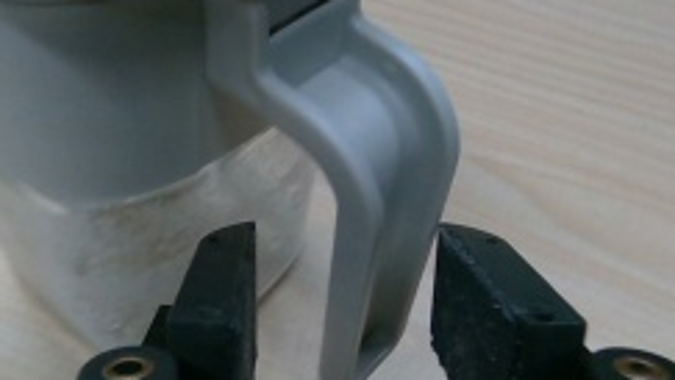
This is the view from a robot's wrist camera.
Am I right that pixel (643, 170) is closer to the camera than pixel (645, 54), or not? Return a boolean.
True
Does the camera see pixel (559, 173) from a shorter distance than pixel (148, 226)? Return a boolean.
False
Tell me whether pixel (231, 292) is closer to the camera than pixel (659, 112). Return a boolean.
True
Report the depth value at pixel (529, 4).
Somewhere near 11.0 inches.
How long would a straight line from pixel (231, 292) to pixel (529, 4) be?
Approximately 9.7 inches.
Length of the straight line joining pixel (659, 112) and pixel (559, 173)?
It's about 2.4 inches.
